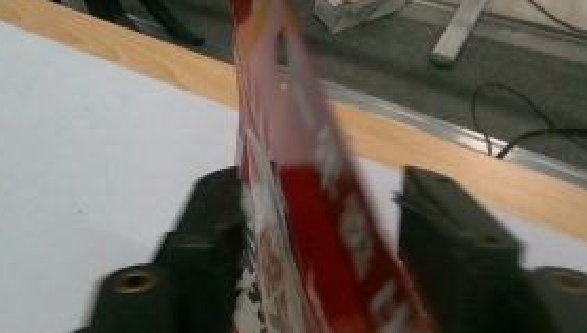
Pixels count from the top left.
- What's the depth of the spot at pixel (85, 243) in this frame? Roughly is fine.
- The camera is 30 centimetres from the spot at pixel (85, 243).
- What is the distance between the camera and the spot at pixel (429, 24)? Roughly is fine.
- 143 centimetres.
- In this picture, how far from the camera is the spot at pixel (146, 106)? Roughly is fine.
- Roughly 37 centimetres from the viewpoint.
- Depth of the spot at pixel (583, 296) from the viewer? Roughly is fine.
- Roughly 6 centimetres from the viewpoint.
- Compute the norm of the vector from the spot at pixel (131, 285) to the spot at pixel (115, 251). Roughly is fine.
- They're about 24 centimetres apart.
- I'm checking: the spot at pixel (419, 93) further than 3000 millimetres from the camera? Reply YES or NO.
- NO
